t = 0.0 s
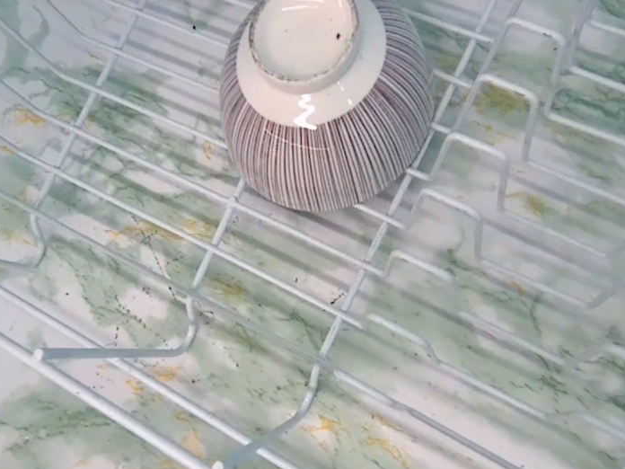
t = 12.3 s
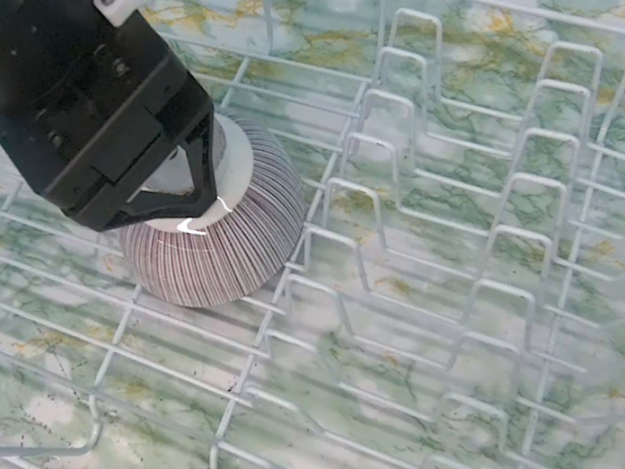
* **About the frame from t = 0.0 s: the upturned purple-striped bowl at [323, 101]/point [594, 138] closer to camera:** the upturned purple-striped bowl at [323, 101]
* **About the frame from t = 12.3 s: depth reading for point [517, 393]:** 12.6 in
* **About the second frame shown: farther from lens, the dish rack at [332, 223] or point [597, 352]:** the dish rack at [332, 223]
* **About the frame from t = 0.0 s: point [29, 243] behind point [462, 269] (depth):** 2.2 in
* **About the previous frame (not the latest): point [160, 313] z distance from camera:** 13.4 in
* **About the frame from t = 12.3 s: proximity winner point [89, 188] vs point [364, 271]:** point [89, 188]
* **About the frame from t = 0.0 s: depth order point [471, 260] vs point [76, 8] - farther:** point [76, 8]
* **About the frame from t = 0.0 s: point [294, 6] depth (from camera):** 11.0 in
